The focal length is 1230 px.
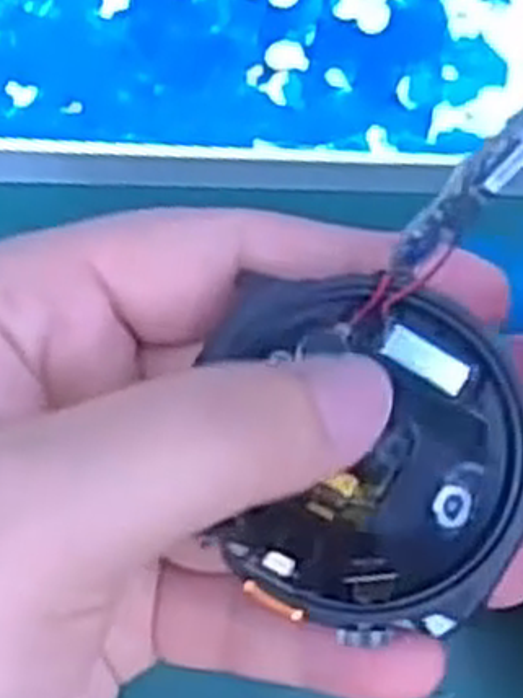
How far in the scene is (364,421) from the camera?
169 mm

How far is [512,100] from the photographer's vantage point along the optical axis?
0.26 m

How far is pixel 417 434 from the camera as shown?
0.18m

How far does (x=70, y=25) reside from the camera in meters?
0.26

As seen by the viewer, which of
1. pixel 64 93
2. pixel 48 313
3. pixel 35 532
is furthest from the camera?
pixel 64 93

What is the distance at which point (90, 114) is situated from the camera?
0.26 m

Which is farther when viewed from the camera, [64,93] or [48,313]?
[64,93]

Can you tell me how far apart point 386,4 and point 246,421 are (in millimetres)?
137

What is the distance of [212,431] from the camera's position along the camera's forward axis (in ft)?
0.51

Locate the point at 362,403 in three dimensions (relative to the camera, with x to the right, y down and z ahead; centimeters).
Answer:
(1.4, 0.8, 16.9)

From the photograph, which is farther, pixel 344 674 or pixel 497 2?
pixel 497 2

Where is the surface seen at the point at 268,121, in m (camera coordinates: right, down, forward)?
(0.001, -0.048, 0.261)

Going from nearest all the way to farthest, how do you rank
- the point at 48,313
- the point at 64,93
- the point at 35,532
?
the point at 35,532 → the point at 48,313 → the point at 64,93

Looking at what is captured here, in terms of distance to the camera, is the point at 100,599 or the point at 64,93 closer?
the point at 100,599

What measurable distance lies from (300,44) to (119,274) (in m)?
0.10

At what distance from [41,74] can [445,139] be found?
0.284 ft

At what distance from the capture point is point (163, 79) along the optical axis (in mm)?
262

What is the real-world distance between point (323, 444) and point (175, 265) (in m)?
0.04

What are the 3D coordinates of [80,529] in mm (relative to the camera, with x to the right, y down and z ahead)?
(-21, 21, 144)

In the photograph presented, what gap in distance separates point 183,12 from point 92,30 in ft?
0.07

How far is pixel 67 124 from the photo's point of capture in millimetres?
260

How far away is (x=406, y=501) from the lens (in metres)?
0.18
